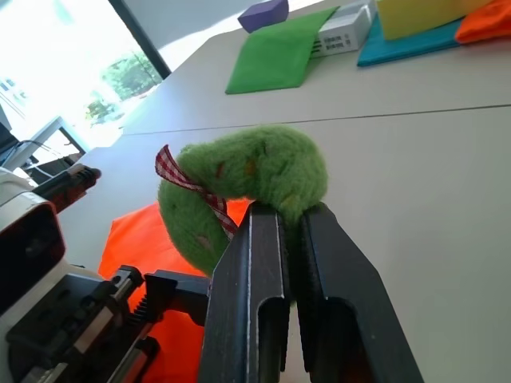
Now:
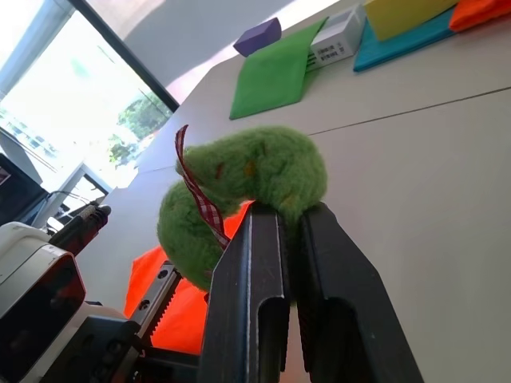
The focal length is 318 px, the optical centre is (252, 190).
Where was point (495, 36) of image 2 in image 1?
[496, 54]
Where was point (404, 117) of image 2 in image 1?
[401, 118]
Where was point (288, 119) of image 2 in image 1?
[287, 102]
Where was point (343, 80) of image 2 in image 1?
[346, 72]
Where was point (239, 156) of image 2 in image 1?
moved
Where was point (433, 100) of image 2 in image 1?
[430, 106]
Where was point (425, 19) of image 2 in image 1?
[433, 26]
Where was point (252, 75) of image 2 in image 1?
[255, 52]
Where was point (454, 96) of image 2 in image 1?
[451, 105]
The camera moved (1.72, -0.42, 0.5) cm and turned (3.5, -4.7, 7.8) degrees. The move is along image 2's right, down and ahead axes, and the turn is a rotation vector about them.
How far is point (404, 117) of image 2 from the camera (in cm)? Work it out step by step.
In image 1: (401, 118)
Lens distortion: small
Corrected for the turn = (401, 118) rotated by (-3.5, 4.7, -7.8) degrees = (421, 114)
Disparity in x = 421 - 404 = 17 px
Pixels from centre = 421 - 252 = 169 px
Depth = (focal length * move right - pixels from centre * move ahead) / disparity = (318 * 1.72 - 169 * 0.5) / 17 = (546.96 - 84.5) / 17 = 462.46 / 17 = 27.2 cm
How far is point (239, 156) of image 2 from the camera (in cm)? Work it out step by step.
In image 1: it moved, so can't triangulate
Depth: about 8.8 cm
